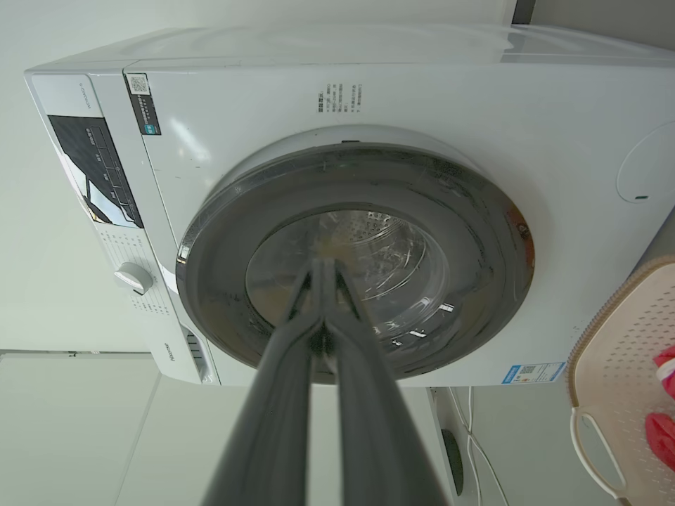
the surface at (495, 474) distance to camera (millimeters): 1087
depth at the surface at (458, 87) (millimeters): 372
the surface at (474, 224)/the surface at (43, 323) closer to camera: surface at (474, 224)
